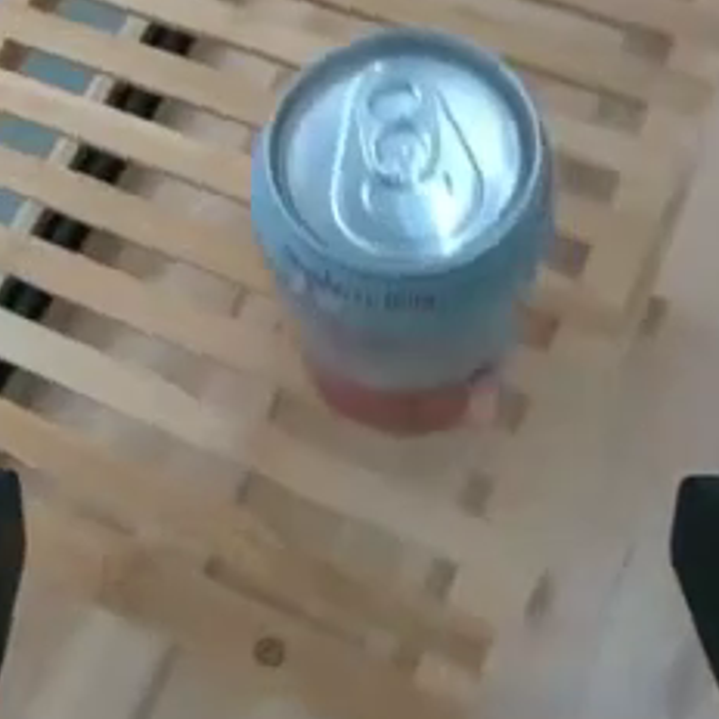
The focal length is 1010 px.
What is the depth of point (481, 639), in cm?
28.3
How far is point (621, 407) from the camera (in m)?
0.462
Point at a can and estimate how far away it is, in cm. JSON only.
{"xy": [404, 224], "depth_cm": 19.4}
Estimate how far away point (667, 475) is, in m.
0.449
